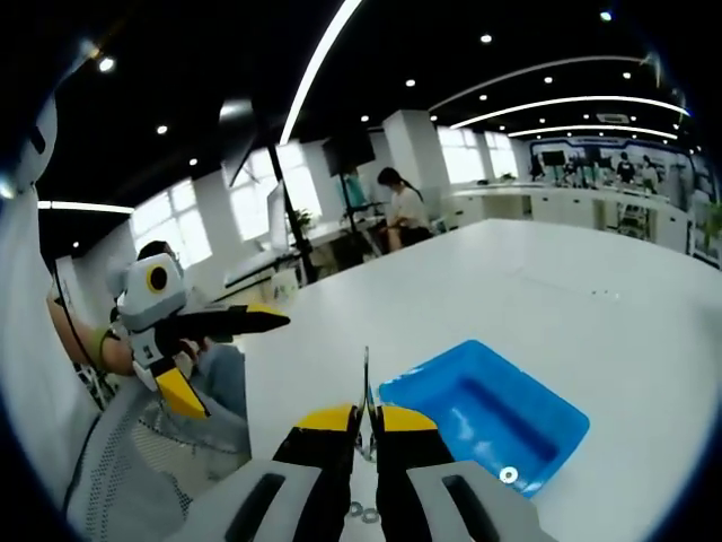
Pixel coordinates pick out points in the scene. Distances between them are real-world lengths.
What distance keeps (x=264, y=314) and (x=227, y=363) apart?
2.335 ft

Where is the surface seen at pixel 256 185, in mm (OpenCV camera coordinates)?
(-1852, -1789, 3538)

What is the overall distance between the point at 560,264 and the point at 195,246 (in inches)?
177.50

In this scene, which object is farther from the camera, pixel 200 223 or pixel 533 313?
pixel 200 223

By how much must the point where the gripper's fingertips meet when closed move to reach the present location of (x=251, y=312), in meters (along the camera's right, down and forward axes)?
(-0.118, -0.039, 0.095)

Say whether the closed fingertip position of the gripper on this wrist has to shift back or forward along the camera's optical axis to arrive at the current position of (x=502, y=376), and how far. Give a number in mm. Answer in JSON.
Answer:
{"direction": "forward", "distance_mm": 69}

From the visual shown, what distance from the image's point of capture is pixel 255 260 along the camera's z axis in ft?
2.81

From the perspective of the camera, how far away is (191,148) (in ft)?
7.79

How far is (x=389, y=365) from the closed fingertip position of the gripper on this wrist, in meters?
0.20

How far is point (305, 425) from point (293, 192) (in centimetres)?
431.7

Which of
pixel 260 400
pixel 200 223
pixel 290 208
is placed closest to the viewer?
pixel 260 400

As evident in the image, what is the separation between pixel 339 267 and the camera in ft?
9.36

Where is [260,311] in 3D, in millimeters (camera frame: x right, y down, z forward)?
(-105, 22, 225)

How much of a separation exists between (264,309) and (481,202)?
309.1 centimetres

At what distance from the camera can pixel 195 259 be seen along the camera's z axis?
11.101 ft

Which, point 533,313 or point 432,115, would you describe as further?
point 432,115

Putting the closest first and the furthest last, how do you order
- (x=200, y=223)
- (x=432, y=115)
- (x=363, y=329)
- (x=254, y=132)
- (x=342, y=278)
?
(x=363, y=329)
(x=254, y=132)
(x=342, y=278)
(x=200, y=223)
(x=432, y=115)

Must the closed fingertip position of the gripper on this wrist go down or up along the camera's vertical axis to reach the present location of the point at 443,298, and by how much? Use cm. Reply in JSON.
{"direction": "up", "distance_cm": 4.4}

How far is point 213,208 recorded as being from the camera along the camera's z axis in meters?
3.33

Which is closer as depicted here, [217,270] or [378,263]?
[378,263]

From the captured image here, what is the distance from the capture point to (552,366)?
0.705 ft

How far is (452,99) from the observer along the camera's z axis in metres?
2.97

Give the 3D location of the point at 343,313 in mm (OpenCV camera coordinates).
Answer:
(-44, 51, 507)

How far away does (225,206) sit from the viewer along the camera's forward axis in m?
3.40

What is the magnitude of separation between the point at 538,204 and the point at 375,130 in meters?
3.46

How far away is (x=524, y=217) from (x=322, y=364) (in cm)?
380.2

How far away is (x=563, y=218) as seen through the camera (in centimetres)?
169.3
